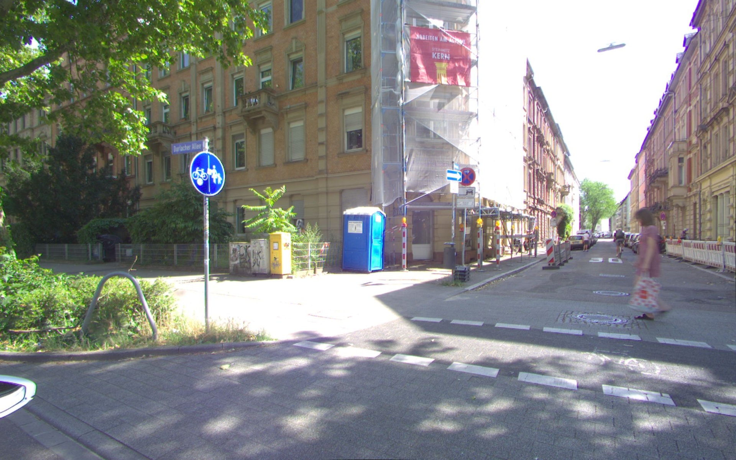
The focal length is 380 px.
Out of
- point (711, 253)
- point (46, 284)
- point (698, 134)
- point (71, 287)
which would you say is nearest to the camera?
point (46, 284)

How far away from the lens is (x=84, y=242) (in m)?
20.2

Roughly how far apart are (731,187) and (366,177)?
20276 mm

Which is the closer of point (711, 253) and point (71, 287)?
point (71, 287)

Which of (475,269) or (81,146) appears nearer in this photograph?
(475,269)

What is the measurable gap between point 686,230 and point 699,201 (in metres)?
2.47

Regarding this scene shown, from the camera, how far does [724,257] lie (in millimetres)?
13918

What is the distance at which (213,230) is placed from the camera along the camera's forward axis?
593 inches

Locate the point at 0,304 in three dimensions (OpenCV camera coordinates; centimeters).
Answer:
(-516, 91, 528)

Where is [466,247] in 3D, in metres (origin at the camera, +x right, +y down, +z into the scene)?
(4.32, 0.45, 16.66)

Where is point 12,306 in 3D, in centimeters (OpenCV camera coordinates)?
(-497, 93, 527)

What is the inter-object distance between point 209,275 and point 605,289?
475 inches

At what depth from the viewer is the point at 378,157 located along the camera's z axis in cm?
1464

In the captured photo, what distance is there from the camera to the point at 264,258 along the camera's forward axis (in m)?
11.6

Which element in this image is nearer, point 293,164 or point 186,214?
point 186,214

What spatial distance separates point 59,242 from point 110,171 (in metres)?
5.28

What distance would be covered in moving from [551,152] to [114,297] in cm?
5008

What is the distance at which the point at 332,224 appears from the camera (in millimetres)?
18292

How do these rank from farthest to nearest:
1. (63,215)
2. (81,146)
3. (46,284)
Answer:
(81,146)
(63,215)
(46,284)

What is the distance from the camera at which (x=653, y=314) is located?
5.90 m

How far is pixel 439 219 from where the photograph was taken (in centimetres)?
1726

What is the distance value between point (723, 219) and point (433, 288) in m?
24.1

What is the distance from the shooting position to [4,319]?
5275 mm
